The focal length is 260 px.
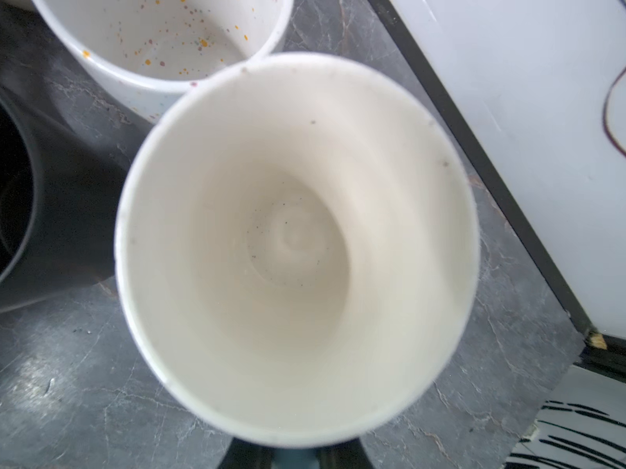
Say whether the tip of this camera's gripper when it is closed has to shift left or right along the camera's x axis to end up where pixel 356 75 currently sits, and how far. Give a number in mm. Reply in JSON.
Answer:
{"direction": "right", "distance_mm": 18}

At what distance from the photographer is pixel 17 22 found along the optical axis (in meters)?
0.143

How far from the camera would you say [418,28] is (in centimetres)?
24.5

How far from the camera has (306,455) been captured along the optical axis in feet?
0.192

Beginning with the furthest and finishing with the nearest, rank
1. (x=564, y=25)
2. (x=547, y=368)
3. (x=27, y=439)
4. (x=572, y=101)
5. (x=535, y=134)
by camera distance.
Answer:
1. (x=547, y=368)
2. (x=535, y=134)
3. (x=572, y=101)
4. (x=564, y=25)
5. (x=27, y=439)

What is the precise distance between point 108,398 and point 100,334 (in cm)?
3.8

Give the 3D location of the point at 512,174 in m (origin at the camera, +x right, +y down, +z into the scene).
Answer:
(0.189, -0.054, 0.266)

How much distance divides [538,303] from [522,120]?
15.7cm

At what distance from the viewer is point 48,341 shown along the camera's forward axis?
146mm

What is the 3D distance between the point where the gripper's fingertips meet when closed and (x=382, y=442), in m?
0.165

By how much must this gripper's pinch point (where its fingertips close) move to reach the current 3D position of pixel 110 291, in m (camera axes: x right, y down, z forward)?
(-0.119, -0.016, 0.062)

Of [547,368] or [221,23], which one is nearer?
[221,23]

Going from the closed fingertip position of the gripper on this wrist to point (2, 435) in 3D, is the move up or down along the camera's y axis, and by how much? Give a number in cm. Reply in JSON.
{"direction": "down", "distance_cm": 5.9}

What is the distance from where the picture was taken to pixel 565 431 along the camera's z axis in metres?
0.289

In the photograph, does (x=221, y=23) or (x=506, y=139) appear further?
(x=506, y=139)

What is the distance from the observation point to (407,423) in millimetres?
217

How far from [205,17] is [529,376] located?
0.375 meters

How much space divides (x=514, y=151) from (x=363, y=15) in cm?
17.4

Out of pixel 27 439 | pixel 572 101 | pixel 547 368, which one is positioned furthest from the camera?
pixel 547 368

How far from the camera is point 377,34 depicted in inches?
8.65

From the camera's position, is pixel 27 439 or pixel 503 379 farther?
pixel 503 379

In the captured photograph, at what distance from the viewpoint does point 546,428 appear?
30.0cm

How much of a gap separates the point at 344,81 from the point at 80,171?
101mm

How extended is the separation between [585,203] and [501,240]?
6.7 cm

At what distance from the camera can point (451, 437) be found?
22.9 centimetres

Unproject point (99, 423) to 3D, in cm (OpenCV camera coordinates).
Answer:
(-13.2, 10.9, 15.2)

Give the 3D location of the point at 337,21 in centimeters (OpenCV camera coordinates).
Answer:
(1.9, -15.8, 21.0)
